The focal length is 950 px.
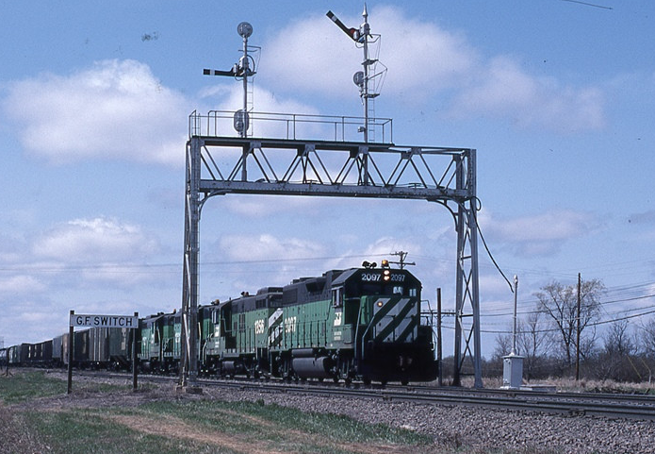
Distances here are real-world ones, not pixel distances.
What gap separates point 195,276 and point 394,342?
6.98 m

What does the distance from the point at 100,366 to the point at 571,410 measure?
2396 inches

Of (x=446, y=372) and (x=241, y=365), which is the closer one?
(x=241, y=365)

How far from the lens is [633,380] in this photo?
2394 inches

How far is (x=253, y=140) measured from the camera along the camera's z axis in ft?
105

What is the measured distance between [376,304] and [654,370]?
123 ft

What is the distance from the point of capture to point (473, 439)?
51.2ft

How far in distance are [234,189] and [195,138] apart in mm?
2312

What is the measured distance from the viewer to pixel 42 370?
235ft

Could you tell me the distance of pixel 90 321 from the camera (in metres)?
31.8

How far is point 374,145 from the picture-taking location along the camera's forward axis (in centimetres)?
3277

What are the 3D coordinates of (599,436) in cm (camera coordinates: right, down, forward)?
(406, 312, 1407)

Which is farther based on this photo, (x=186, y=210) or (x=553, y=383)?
(x=553, y=383)

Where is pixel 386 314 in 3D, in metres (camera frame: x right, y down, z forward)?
(1.95, 2.88, 30.99)

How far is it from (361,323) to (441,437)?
14.9 m

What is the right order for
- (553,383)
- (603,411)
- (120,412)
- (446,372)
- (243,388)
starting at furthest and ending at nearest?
(446,372)
(553,383)
(243,388)
(120,412)
(603,411)

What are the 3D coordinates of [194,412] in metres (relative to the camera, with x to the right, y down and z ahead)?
(-3.03, 4.24, 21.48)

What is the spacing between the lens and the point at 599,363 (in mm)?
67066

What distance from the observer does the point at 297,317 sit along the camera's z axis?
36589 millimetres

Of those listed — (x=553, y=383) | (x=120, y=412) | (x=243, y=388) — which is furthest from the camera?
(x=553, y=383)

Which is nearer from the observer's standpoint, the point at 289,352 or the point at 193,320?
the point at 193,320

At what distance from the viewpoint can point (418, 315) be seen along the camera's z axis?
32009mm

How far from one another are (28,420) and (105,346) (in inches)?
1933
